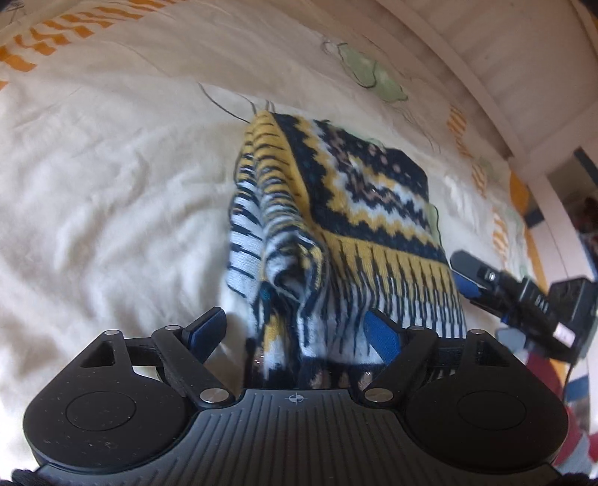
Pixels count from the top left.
[INFO] the spot at (96, 129) distance from lens: 138 millimeters
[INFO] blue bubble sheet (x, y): no blue bubble sheet visible
[INFO] cream leaf-print bed sheet position in the image: (112, 194)
